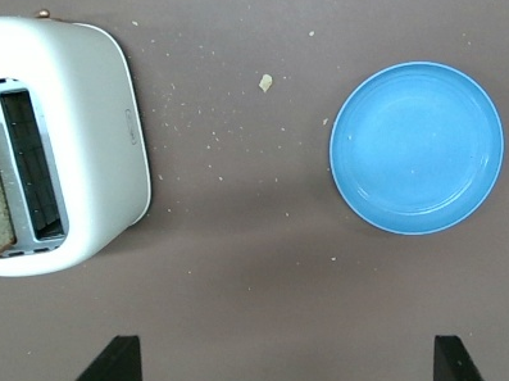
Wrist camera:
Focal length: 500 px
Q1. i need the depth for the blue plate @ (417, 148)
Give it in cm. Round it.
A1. 58 centimeters

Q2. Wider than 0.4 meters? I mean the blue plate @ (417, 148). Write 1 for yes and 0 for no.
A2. 0

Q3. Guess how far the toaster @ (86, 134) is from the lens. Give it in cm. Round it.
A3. 43 centimeters

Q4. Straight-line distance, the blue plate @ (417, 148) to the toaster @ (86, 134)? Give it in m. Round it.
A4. 0.35 meters

